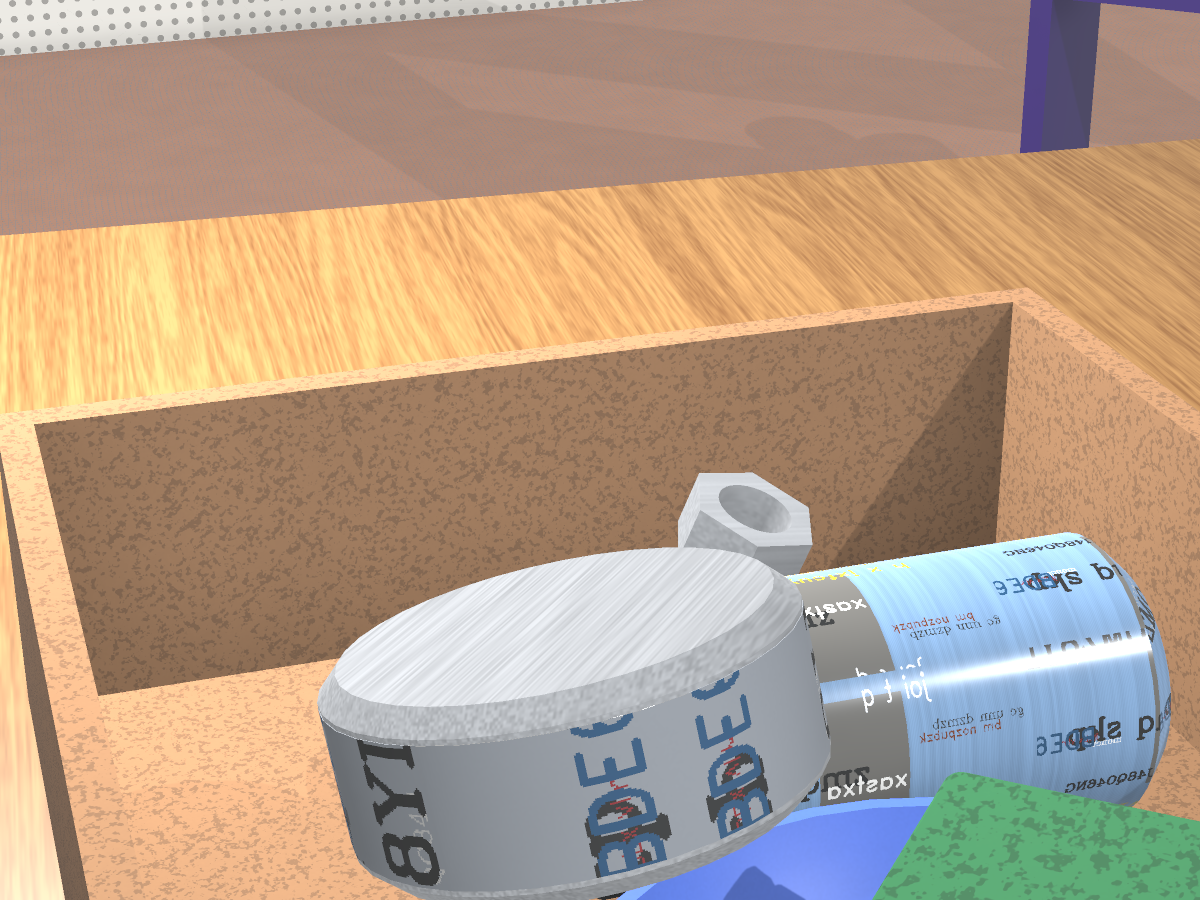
Question: The nut at (746, 520) to the can at (577, 726), how far?
Answer: Roughly 16.0 cm.

Question: What's the z-distance of the can at (577, 726) from the camera?
Answer: Roughly 36.0 cm.

Question: What's the distance to the nut at (746, 520) from the camera position?
Answer: Roughly 51.4 cm.

Question: Work out how far the point at (345, 429) is from the camera's viewpoint.
Answer: Roughly 54.8 cm.

Question: quick q: the point at (2, 548) under 130 cm from the cam?
Answer: Yes.

Question: Answer this for the image: the point at (218, 185) closer to the camera than the point at (1075, 669)?
Answer: No.

Question: At what distance from the camera does the point at (260, 857) appear?
Answer: Roughly 49.5 cm.

